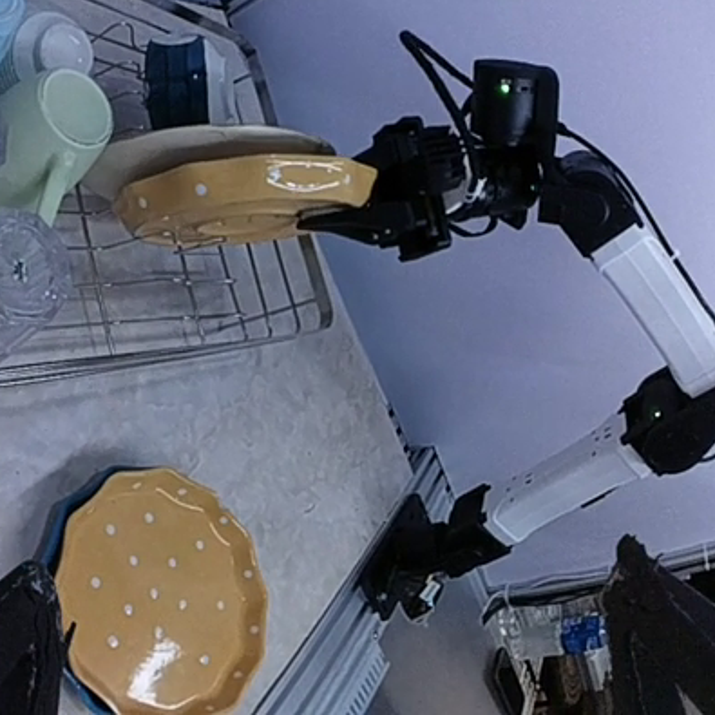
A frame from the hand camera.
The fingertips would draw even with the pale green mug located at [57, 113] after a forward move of 292 mm.
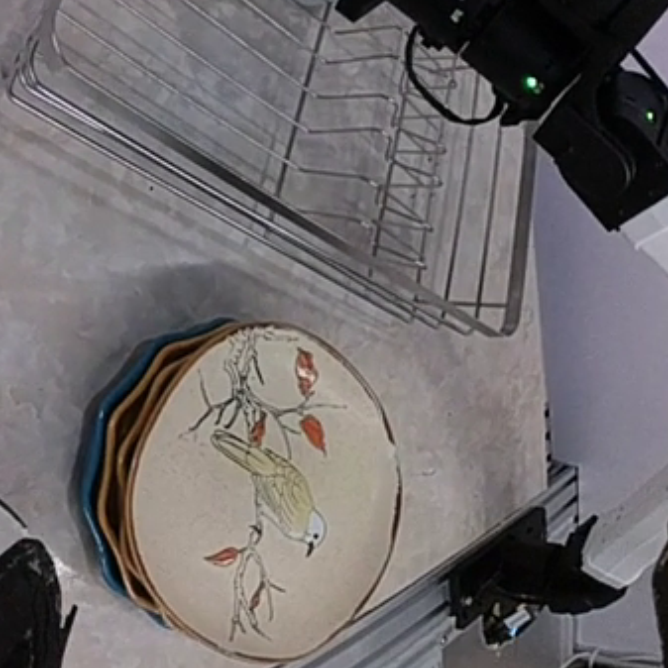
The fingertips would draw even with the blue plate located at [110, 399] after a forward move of 219 mm.
